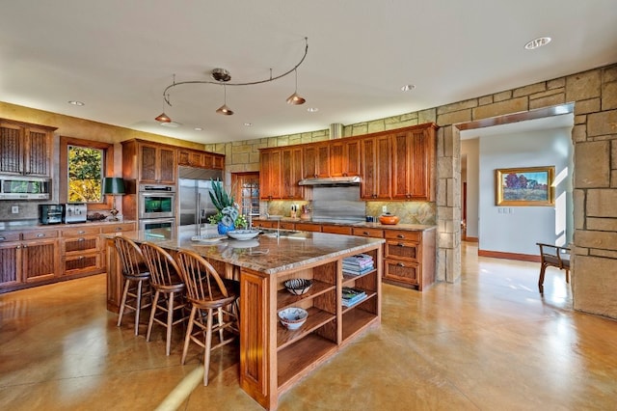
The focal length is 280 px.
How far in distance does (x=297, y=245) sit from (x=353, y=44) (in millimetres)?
1982

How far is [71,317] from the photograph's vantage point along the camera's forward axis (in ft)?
9.95

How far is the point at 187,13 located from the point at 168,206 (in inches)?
175

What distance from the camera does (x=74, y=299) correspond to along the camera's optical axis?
3584 millimetres

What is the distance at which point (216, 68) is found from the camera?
10.2 feet

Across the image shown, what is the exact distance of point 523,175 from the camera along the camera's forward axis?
598 centimetres

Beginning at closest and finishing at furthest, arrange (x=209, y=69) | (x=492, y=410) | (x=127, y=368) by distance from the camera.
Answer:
(x=492, y=410) < (x=127, y=368) < (x=209, y=69)

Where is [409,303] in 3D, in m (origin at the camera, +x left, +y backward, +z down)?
(-1.27, -3.48, 1.24)

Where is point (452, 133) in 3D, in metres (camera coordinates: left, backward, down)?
(-2.23, -4.25, -1.11)

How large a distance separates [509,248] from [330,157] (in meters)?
4.54

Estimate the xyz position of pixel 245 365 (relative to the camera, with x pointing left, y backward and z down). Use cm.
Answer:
(43, -187, 108)

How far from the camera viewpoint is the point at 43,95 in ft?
12.8

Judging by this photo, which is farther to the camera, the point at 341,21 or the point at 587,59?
the point at 587,59

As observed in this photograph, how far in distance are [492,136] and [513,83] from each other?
3.32 meters

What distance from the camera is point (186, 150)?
20.2ft

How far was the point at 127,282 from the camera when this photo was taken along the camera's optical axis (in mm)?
2854

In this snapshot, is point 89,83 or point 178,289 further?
point 89,83

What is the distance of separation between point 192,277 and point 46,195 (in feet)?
13.9

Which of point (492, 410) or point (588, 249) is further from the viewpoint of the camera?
point (588, 249)

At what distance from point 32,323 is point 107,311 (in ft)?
2.10

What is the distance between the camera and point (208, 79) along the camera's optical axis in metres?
3.40

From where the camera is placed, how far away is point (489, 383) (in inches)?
77.4

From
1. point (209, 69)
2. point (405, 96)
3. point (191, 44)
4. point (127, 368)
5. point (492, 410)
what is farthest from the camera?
point (405, 96)
